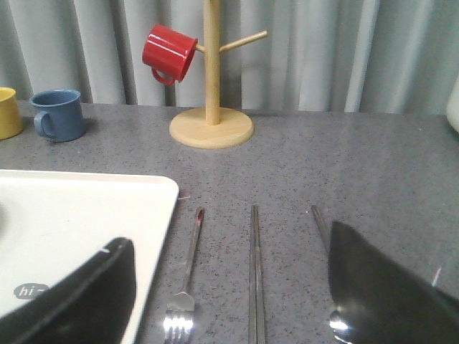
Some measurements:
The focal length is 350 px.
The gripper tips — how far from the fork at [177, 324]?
About 22.1 cm from the fork at [177, 324].
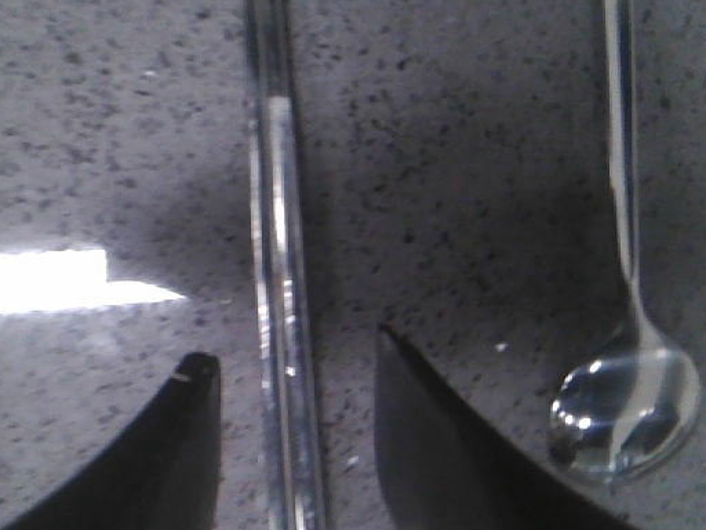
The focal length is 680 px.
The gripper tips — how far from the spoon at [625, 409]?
About 10.0 cm from the spoon at [625, 409].
